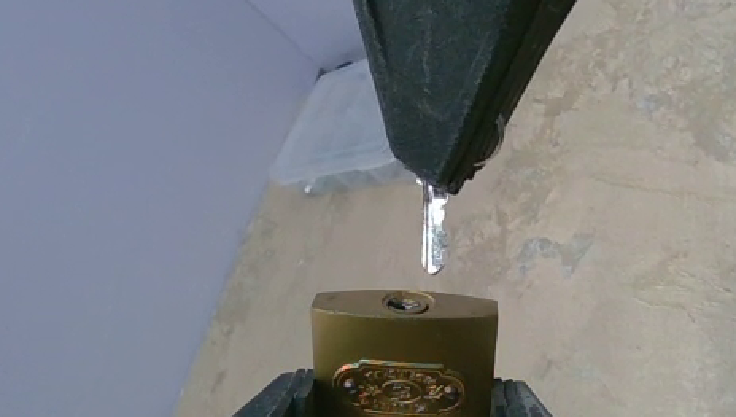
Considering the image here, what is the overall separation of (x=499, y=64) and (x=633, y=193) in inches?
12.58

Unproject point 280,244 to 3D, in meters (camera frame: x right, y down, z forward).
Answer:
(-0.088, 0.038, 0.719)

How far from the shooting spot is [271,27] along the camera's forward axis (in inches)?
36.04

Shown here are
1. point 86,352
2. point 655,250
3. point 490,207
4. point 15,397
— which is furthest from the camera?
point 86,352

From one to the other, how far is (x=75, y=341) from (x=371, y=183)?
313 mm

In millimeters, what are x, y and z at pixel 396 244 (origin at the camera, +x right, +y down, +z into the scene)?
(25, 30, 561)

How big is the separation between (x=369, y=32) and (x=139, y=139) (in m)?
0.67

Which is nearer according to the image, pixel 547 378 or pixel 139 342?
pixel 547 378

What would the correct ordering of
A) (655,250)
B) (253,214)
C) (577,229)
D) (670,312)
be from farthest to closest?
(253,214) > (577,229) > (655,250) > (670,312)

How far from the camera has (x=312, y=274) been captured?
2.083ft

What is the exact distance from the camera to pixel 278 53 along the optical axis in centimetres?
91.4

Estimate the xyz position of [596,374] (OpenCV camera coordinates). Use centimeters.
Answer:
(12.2, 8.8, 34.7)

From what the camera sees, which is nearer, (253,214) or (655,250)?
(655,250)

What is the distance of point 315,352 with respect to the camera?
0.446ft

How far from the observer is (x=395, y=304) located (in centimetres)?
13.5

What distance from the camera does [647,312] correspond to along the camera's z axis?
347 millimetres

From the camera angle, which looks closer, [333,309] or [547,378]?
[333,309]

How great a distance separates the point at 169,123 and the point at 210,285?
18.2cm

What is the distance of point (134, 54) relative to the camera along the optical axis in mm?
777

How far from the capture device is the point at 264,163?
0.85m

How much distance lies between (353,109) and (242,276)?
0.22 m

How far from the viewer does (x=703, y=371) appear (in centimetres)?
30.5
